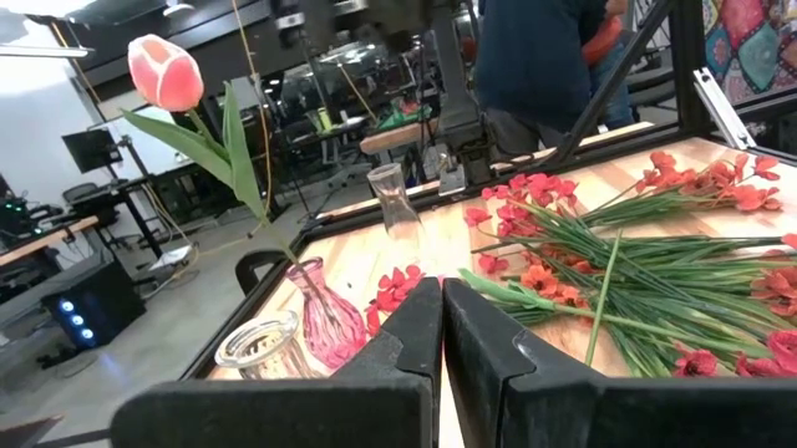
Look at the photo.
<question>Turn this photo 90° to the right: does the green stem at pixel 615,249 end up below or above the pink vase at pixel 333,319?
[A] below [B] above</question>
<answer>[A]</answer>
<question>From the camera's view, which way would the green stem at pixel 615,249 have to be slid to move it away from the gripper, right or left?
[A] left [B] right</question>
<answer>[B]</answer>
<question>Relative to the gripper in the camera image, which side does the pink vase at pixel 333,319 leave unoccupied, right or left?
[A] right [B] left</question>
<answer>[A]</answer>
